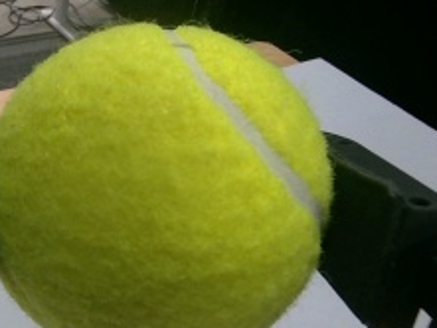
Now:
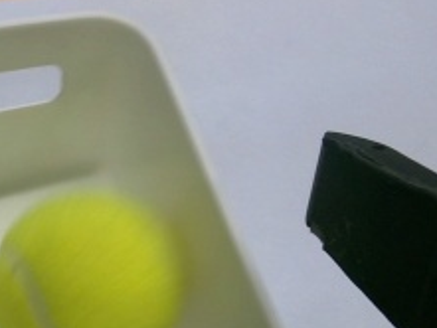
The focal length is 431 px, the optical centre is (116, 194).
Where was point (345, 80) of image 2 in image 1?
hidden
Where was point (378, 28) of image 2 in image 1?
hidden
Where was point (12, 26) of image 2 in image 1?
out of view
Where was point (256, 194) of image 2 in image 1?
out of view
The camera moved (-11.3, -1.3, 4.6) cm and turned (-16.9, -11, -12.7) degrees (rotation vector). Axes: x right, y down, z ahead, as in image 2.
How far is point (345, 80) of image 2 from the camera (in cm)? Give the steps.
Match in image 1: hidden, so can't triangulate
Depth by eye ≈ 28.3 cm
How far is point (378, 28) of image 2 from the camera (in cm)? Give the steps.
Match in image 1: hidden, so can't triangulate
Depth by eye ≈ 31.0 cm
